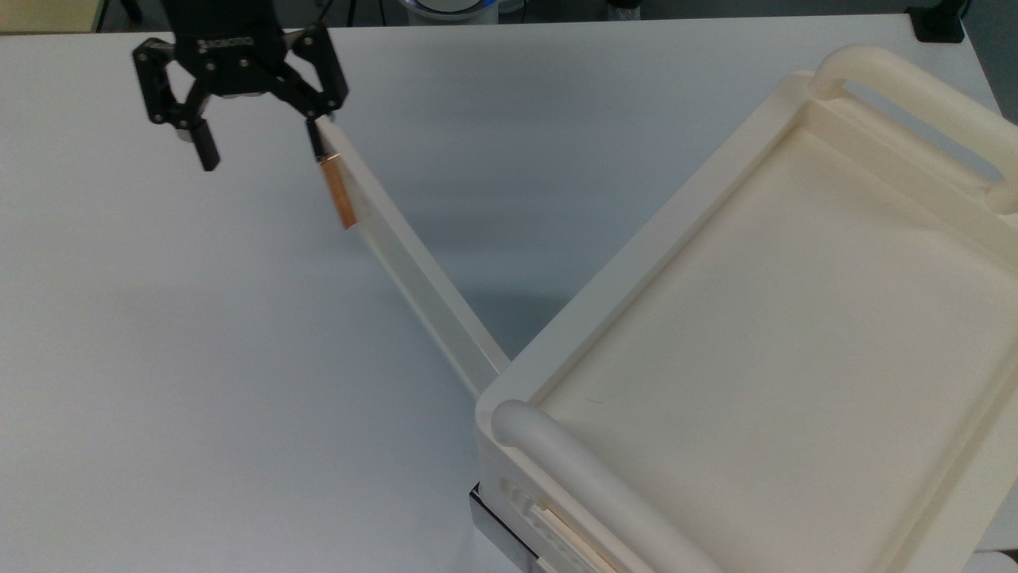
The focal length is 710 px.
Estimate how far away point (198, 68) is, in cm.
51.6
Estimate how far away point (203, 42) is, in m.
0.51
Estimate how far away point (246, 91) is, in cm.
53.5
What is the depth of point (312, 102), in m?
0.54
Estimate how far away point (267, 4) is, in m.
0.50
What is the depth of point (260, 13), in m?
0.50
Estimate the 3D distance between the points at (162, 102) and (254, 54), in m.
0.09
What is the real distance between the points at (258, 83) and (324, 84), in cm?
4.9
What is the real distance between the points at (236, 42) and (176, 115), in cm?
8.5
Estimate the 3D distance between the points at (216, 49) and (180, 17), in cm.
3.9
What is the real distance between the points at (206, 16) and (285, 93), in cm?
7.5
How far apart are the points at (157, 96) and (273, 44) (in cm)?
10.3
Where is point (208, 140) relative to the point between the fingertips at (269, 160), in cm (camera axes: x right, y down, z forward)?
-4.5, -1.4, -1.0
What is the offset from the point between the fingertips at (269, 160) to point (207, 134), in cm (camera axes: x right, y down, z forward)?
-4.6, -1.8, -1.2
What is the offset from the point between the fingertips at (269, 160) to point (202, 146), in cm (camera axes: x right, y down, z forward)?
-4.6, -0.8, -1.9
